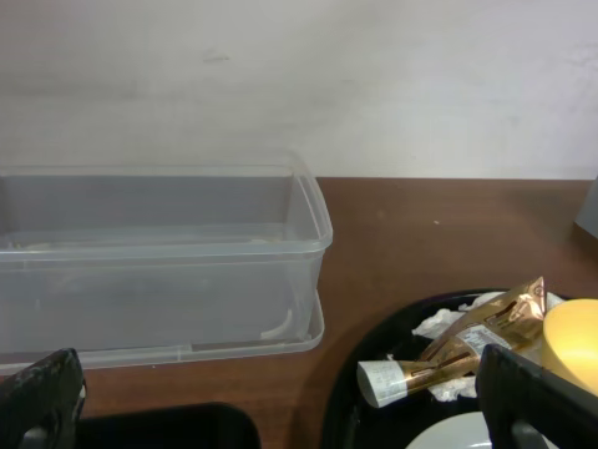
Question: Please determine how far apart the surface at 496,30 and the surface at 596,286 are. Use centimeters. Digits only.
Answer: 35.9

Question: Please tell me the depth of the surface at 191,404 as seen from the camera. Use centimeters. Digits only.
Answer: 27.4

Question: Need to know if the surface at 269,349 is further from the camera than the surface at 185,218. (yes/no)
Answer: no

Question: Estimate the distance between the camera and the surface at 496,30. Use centimeters. Digits only.
Answer: 56.5

Question: Let me know the depth of the surface at 596,286. Use centimeters. Digits only.
Answer: 43.5

Question: Looking at this photo, what's the depth of the surface at 14,312 in centimeters? Digits only.
Answer: 27.5

